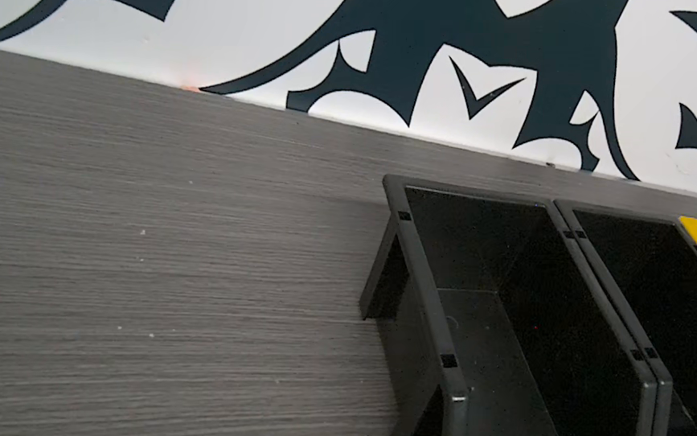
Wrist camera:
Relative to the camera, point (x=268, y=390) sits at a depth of 288 mm.
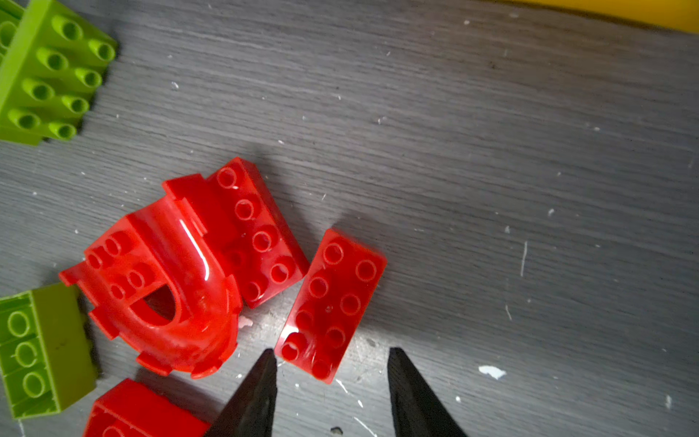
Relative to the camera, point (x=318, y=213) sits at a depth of 132 mm.
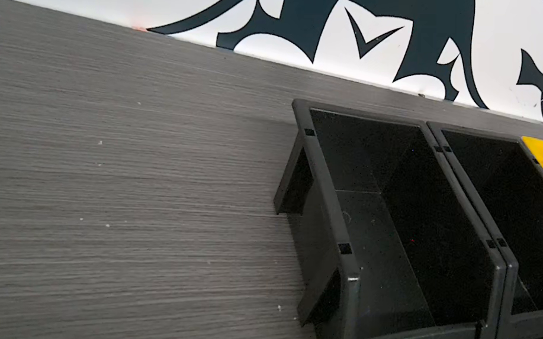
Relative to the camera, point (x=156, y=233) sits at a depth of 286 mm.
